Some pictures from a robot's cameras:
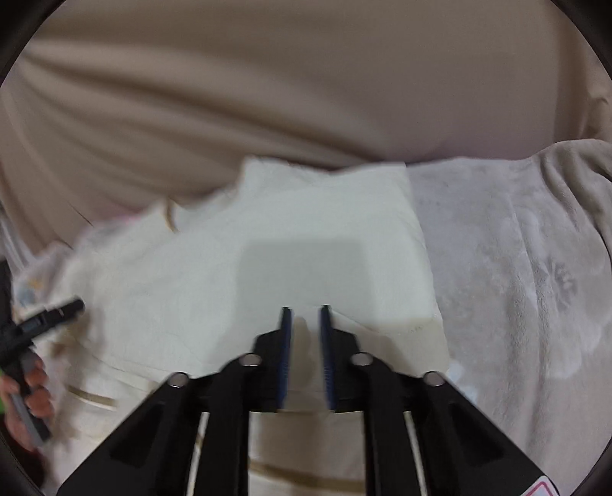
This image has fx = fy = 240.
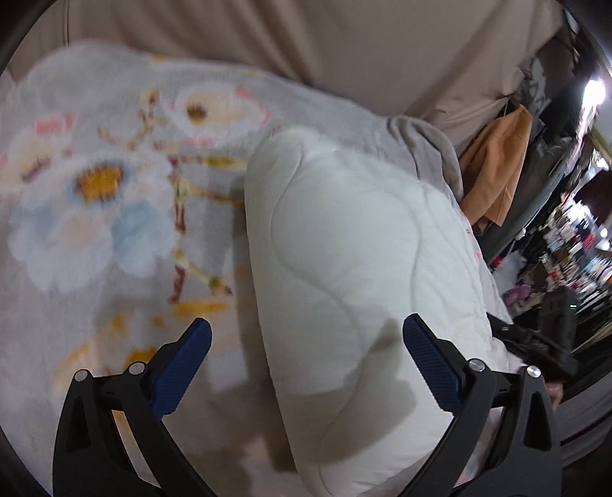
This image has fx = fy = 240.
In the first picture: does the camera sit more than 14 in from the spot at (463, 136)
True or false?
False.
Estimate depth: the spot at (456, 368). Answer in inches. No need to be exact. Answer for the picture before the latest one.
About 5 in.
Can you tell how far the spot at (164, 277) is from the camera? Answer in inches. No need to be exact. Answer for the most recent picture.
About 7 in.
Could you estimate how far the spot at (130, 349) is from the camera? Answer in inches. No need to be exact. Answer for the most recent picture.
About 5 in.
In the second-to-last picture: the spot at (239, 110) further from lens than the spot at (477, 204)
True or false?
True.
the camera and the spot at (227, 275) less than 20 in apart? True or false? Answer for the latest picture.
True.
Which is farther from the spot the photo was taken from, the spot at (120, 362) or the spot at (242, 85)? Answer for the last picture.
The spot at (242, 85).
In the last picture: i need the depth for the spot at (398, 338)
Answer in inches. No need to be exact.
About 5 in.
